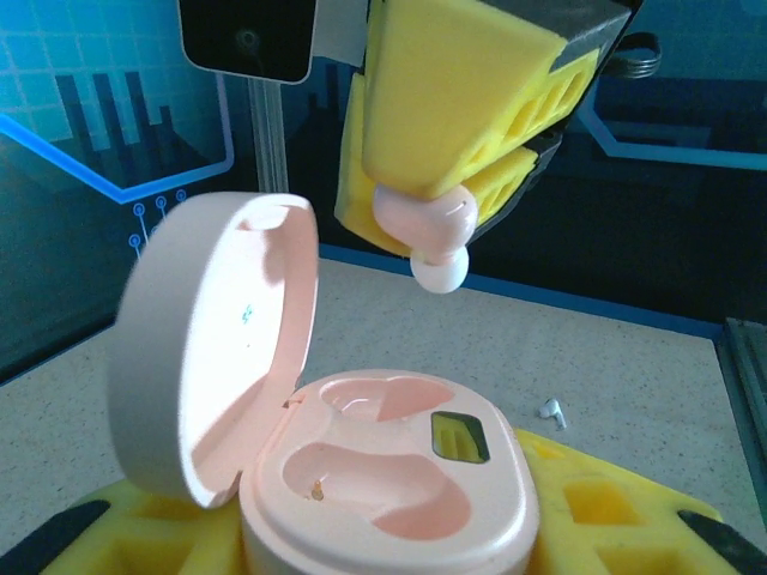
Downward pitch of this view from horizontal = 27 degrees
